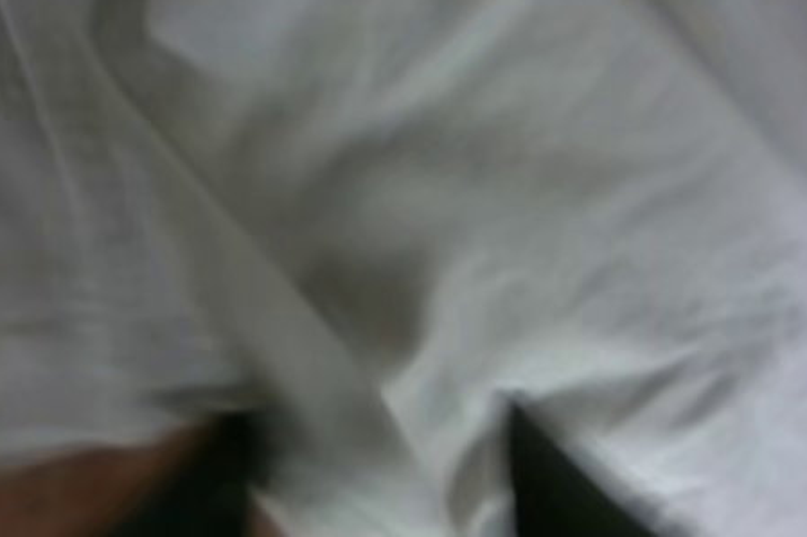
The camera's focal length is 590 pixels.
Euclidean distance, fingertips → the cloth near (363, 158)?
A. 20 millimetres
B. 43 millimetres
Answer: B. 43 millimetres
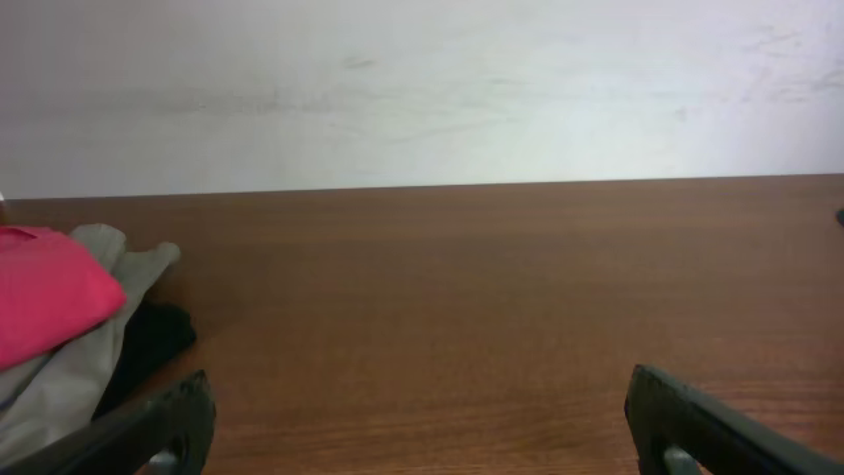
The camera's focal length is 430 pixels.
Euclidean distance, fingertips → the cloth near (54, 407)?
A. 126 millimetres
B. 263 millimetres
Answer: B. 263 millimetres
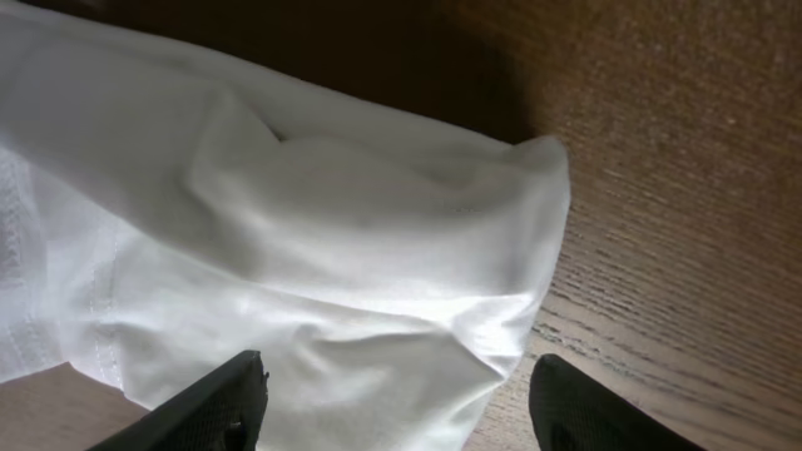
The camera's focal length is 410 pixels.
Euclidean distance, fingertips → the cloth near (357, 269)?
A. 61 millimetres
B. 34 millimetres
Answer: B. 34 millimetres
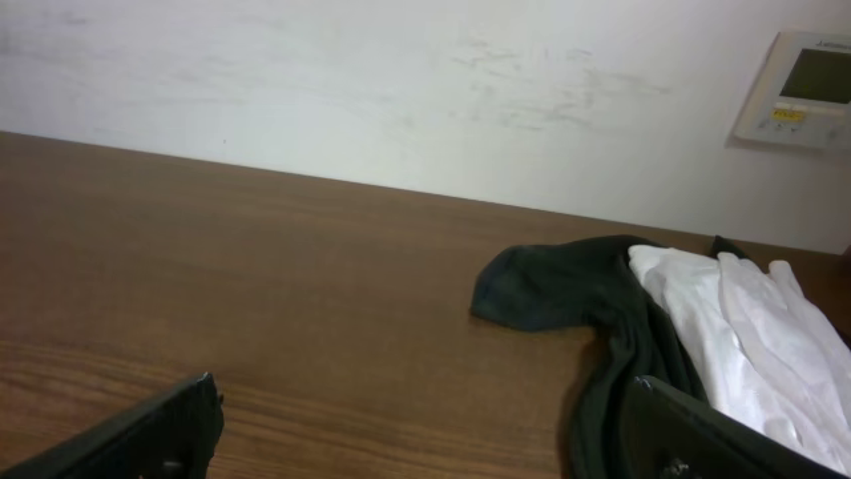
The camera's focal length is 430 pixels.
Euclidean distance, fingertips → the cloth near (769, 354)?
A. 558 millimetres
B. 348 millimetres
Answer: B. 348 millimetres
